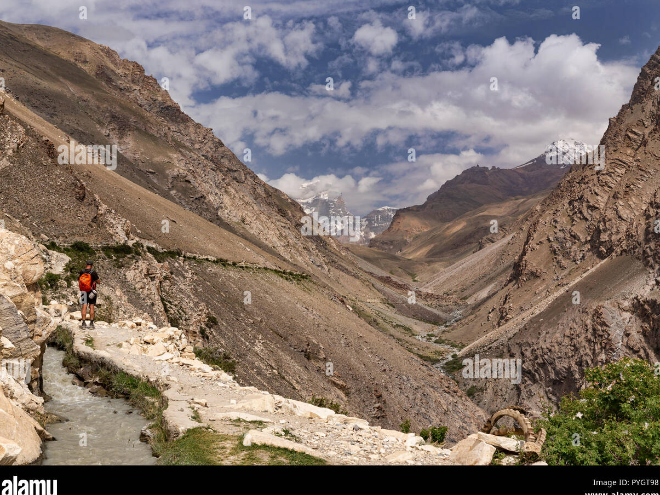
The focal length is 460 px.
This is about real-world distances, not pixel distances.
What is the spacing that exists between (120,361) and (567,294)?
180 ft

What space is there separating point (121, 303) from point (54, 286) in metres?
3.14

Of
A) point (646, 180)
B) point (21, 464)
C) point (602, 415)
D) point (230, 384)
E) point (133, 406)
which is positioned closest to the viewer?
point (21, 464)

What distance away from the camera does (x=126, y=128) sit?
250ft

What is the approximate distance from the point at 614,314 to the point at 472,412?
17568mm

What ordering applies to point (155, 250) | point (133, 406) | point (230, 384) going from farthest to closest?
1. point (155, 250)
2. point (230, 384)
3. point (133, 406)

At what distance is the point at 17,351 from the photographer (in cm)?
889

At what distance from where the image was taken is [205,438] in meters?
8.72

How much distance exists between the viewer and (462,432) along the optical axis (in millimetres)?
38140

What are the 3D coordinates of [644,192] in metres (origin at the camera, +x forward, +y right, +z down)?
(65.57, 44.80, -7.83)

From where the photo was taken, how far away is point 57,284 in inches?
822

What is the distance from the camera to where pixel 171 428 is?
9290 mm

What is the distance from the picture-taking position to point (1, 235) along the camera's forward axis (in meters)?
11.3

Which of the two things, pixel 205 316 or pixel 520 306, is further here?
pixel 520 306

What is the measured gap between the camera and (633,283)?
158ft

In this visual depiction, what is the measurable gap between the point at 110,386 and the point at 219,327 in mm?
17217

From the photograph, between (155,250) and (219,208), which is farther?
(219,208)

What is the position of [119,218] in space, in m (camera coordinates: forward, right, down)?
(30.95, -14.16, -1.96)

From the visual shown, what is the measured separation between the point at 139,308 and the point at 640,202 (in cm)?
6887

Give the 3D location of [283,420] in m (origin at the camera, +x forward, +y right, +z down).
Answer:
(10.96, -1.12, 4.14)

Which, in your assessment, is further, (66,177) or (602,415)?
(66,177)
